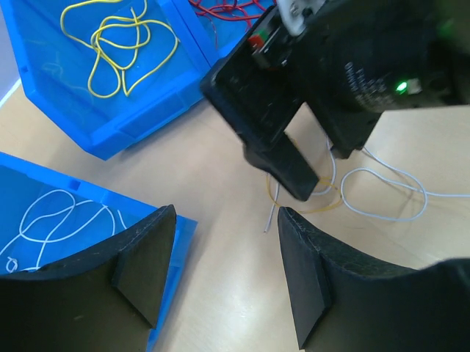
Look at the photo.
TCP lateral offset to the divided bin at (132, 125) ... Left 0.099m
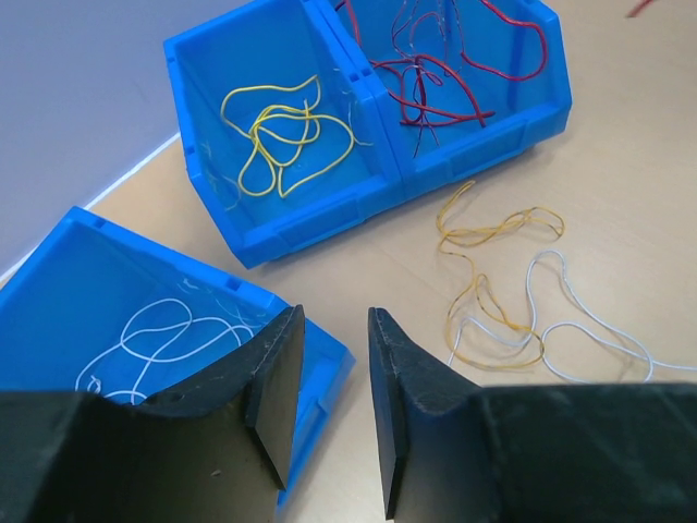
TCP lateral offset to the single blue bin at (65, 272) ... Left 0.215m
